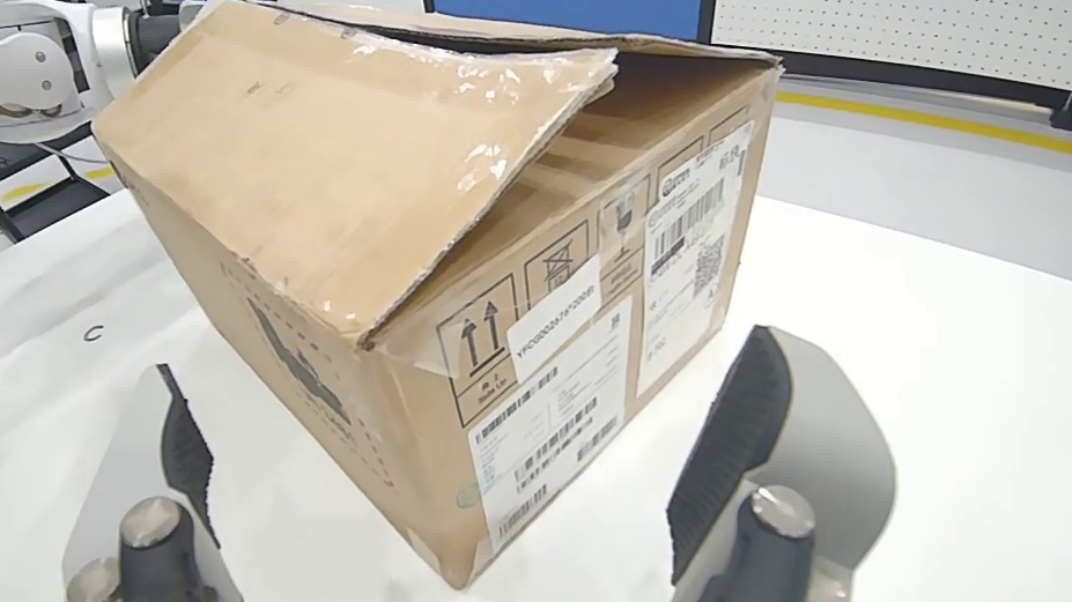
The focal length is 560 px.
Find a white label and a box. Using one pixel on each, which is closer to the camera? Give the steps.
White label: pixel (692, 221), depth: about 25.8 cm
Box: pixel (557, 217), depth: about 18.8 cm
Comparison: 18.8 < 25.8
Closer: box
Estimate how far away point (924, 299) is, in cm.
34.5
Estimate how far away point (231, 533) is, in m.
0.30
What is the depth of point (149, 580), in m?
0.07
